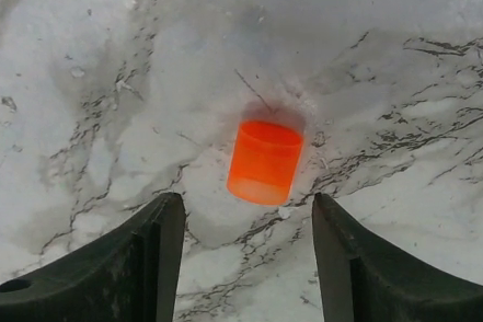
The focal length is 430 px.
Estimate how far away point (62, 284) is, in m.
0.07
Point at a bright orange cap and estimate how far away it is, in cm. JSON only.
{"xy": [267, 148], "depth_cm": 16.7}
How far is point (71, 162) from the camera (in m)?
0.20
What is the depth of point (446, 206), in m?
0.19
